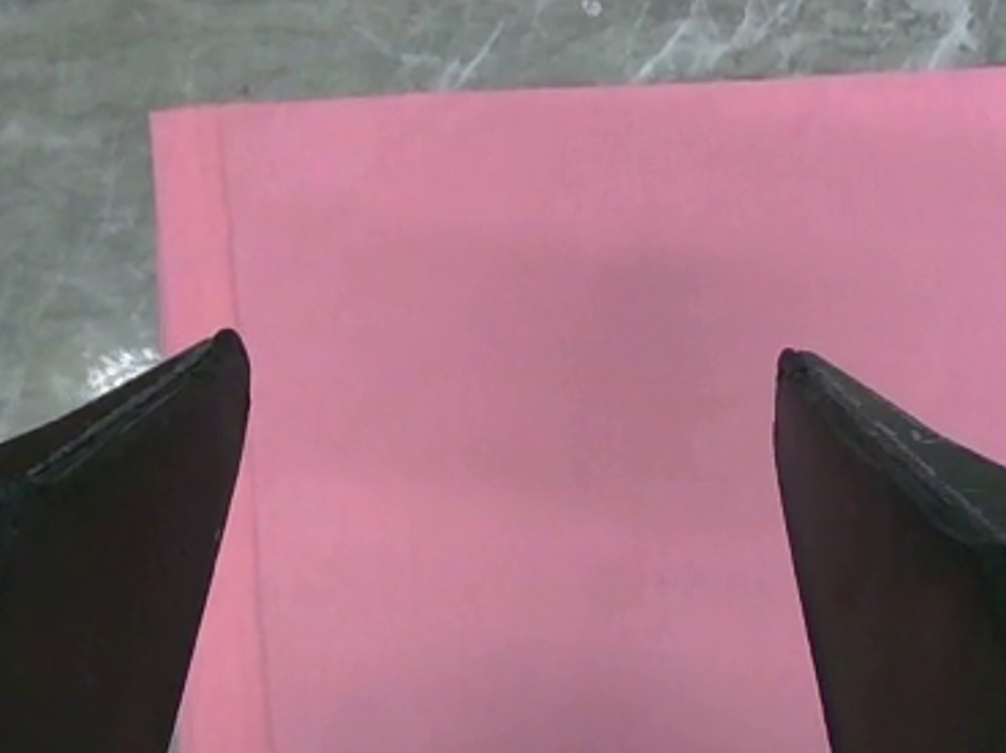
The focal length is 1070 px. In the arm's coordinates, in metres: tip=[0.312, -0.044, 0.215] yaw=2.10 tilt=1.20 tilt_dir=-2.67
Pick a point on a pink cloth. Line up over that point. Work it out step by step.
Pink cloth: pixel (504, 656)
Spot straight below the gripper: (440, 493)
Error right in the image ≈ 0.022 m
Error up in the image ≈ -0.049 m
Image right, in the arm's axes = (cos(yaw), sin(yaw)) = (cos(2.10), sin(2.10)) = (-0.505, 0.863)
Image up, in the arm's axes = (-sin(yaw), cos(yaw)) = (-0.863, -0.505)
Move = error right × image right + error up × image up = 0.022 × (-0.505, 0.863) + (-0.049) × (-0.863, -0.505) = (0.031, 0.044) m
Goal = tip + move = (0.312, -0.044) + (0.031, 0.044) = (0.343, 0.000) m
Length of the move = √(0.031² + 0.044²) = 0.054 m
Already lined up (within 0.02 m)? 0.054 ≥ 0.02, so no
